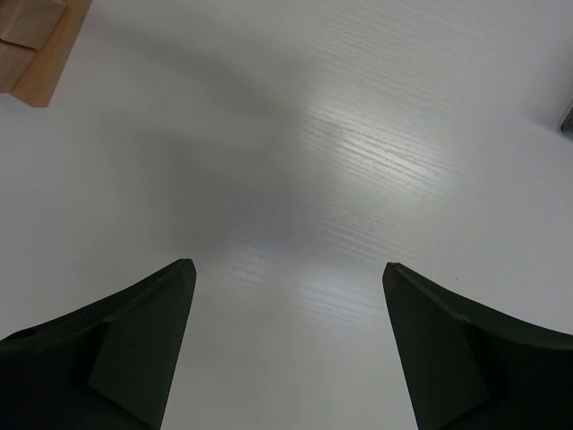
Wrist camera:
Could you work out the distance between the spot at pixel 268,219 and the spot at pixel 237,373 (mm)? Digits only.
130
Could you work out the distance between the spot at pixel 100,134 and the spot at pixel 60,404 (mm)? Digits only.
199
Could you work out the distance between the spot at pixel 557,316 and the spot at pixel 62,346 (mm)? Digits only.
325
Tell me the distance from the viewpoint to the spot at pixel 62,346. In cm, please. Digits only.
6.5
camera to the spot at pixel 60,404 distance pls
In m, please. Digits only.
0.065
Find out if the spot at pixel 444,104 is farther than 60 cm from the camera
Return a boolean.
false
